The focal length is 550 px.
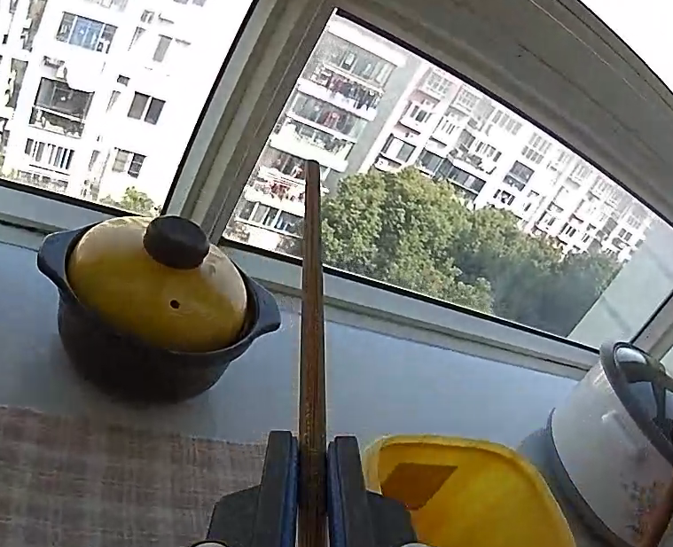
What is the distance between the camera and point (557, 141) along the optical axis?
0.642m

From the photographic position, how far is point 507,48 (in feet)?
1.607

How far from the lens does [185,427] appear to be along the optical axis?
0.406 m

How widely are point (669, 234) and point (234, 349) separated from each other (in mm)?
811

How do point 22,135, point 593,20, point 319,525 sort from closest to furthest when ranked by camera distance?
point 319,525 < point 22,135 < point 593,20

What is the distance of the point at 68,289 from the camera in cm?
35.4

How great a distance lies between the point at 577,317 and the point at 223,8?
759 mm

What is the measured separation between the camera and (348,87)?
0.547 m

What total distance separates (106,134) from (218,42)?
145 mm

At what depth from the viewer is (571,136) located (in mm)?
616

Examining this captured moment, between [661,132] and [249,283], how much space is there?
54.8 cm

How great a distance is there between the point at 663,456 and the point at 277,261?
485mm

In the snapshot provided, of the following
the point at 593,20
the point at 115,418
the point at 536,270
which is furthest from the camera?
the point at 536,270

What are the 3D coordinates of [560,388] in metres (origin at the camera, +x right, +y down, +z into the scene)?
(0.370, 0.183, 0.832)

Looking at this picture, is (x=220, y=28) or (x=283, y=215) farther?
(x=283, y=215)

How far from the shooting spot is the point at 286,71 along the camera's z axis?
18.93 inches

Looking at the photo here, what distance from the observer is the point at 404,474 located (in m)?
0.321

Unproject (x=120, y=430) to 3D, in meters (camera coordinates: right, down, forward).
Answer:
(-0.159, 0.114, 0.368)

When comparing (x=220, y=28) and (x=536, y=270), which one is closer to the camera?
(x=220, y=28)

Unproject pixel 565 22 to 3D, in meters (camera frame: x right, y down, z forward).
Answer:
(0.259, -0.285, 0.533)

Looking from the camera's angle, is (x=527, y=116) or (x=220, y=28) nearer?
(x=220, y=28)

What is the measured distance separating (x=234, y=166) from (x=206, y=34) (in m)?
0.134

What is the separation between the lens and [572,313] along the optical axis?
88.9 centimetres
